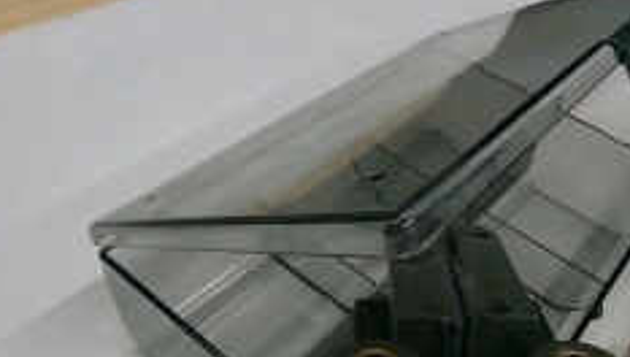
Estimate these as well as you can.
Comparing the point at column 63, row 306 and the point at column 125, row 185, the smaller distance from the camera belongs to the point at column 63, row 306.
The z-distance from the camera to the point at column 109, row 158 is 0.278 meters.
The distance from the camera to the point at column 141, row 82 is 0.325 meters.
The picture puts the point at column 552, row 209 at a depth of 0.267 meters.
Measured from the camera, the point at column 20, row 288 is 0.222 meters away.
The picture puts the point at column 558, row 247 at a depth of 0.248 meters.
